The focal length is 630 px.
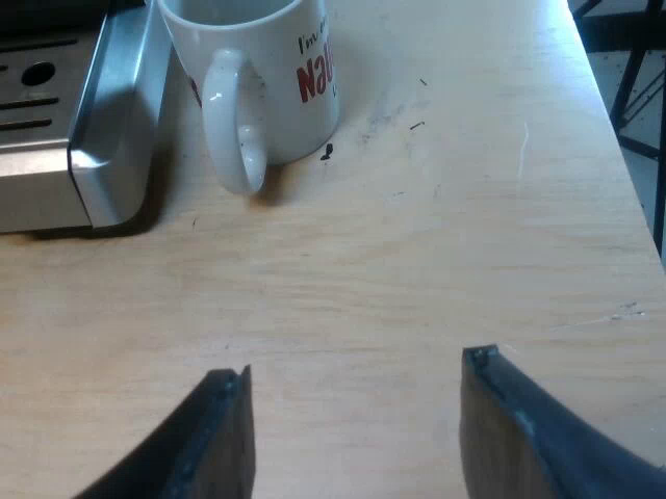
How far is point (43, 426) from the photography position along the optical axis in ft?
0.978

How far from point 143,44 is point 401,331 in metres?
0.217

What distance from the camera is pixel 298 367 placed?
0.301m

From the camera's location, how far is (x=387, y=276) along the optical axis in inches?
12.74

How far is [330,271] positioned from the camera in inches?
12.93

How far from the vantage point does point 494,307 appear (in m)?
0.308

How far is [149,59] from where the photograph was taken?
36.4 centimetres

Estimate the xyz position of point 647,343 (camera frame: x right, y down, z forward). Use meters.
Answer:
(0.138, 0.038, 0.290)

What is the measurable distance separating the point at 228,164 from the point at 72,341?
12.0 cm

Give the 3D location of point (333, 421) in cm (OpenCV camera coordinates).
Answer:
(-0.4, 7.2, 28.5)

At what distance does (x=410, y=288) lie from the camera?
318 mm

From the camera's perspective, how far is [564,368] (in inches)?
11.34

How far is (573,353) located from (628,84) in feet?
3.452

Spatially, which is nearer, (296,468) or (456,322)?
(296,468)

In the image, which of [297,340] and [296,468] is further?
[297,340]

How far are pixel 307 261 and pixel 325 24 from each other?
12.1 centimetres

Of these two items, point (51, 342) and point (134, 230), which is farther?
point (134, 230)

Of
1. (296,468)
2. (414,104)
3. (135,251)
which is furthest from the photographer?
(414,104)

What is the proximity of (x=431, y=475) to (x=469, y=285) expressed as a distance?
95 millimetres

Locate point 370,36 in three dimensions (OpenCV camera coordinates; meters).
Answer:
(0.019, -0.149, 0.424)

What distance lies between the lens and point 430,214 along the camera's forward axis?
0.342 m

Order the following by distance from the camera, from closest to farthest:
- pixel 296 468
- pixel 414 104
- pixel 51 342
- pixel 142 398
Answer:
1. pixel 296 468
2. pixel 142 398
3. pixel 51 342
4. pixel 414 104

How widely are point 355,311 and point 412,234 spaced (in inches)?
2.13
